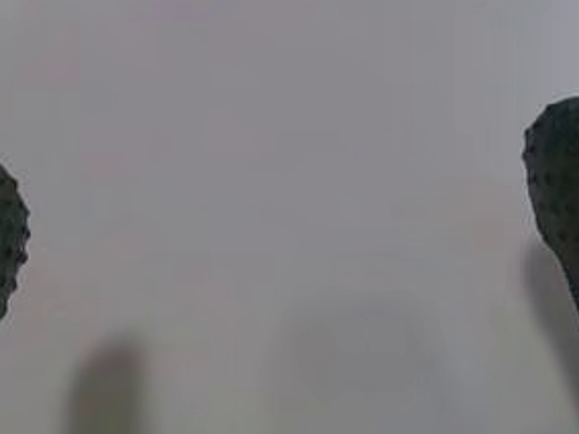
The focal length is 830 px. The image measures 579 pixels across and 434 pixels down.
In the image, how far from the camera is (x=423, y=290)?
0.14 meters

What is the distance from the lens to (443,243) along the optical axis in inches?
5.57

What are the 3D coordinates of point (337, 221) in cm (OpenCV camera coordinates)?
(0.8, 0.0, 15.0)

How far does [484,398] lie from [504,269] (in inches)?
0.87

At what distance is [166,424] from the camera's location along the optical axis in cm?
13.4

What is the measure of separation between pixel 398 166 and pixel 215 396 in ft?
0.17

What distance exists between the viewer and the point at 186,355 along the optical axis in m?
0.14

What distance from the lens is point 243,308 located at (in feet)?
0.47

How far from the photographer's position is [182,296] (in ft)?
0.49

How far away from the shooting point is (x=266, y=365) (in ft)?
0.45

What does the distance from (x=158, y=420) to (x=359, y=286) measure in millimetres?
39

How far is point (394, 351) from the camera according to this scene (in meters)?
0.13

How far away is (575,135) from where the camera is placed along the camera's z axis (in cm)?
9.0

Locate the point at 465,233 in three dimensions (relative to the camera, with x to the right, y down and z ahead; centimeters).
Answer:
(2.9, 0.2, 14.2)

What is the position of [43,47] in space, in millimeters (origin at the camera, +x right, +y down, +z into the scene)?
(-67, -46, 219)
